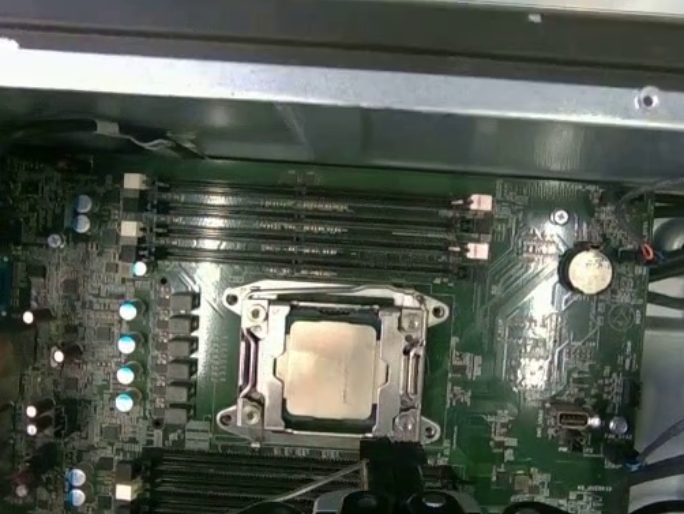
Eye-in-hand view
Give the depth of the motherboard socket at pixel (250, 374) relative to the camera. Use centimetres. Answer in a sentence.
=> In camera coordinates, the motherboard socket at pixel (250, 374) has a depth of 24.8 centimetres.
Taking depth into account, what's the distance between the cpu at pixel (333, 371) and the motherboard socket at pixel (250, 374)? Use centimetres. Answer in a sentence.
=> The real-world distance between the cpu at pixel (333, 371) and the motherboard socket at pixel (250, 374) is approximately 3.8 centimetres.
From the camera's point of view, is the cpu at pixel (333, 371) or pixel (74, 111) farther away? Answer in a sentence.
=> Checking pixel (74, 111) against the cpu at pixel (333, 371), the farther from the camera turns out to be the cpu at pixel (333, 371).
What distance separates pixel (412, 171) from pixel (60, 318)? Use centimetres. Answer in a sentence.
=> The vector from pixel (412, 171) to pixel (60, 318) has a length of 17.8 centimetres.
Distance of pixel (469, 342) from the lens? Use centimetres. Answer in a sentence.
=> The distance between the lens and pixel (469, 342) is 25.0 centimetres.
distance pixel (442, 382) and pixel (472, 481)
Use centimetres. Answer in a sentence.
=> Taking depth into account, pixel (442, 382) and pixel (472, 481) are 5.0 centimetres apart.
